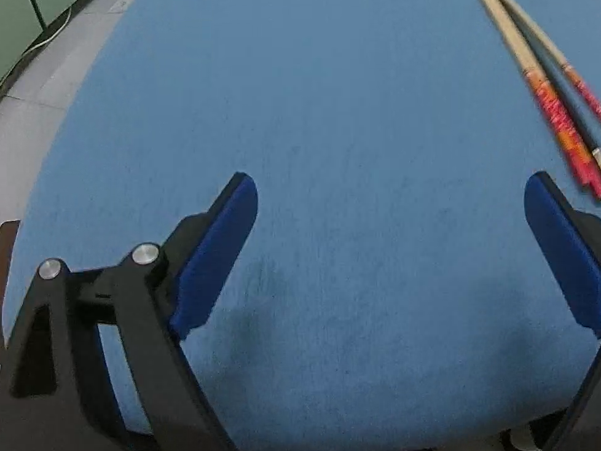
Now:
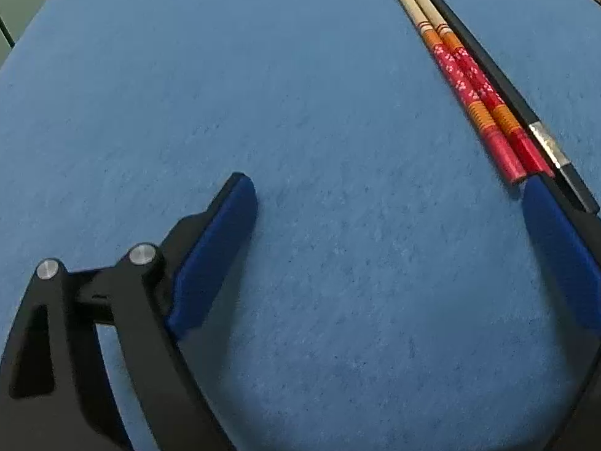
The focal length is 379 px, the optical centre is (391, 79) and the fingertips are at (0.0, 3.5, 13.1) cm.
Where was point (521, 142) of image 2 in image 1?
[587, 161]
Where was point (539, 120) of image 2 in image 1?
out of view
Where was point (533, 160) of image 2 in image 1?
[592, 174]
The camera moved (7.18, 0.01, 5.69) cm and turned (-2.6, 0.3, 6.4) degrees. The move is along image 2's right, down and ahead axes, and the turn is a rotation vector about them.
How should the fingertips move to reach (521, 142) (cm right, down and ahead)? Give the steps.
Same point in image 1: (587, 161)
Lens distortion: too large to triangulate
Estimated depth ≈ 12.4 cm
Right of the camera ≈ 4.5 cm
Down from the camera ≈ 2.2 cm
From the fingertips = (right, down, depth) - fingertips = (4.5, 2.2, 12.4) - (0.0, 3.5, 13.1) = (4.5, -1.3, -0.7) cm
If I closed now, would that point be between the fingertips? maybe
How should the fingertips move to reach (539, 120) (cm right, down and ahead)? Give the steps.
Same point in image 1: out of view, so can't triangulate
Estimated depth ≈ 13.1 cm
Right of the camera ≈ 5.4 cm
Down from the camera ≈ 1.5 cm
From the fingertips = (right, down, depth) - fingertips = (5.4, 1.5, 13.1) - (0.0, 3.5, 13.1) = (5.4, -2.0, 0.0) cm
If I closed now, would that point be between the fingertips? no
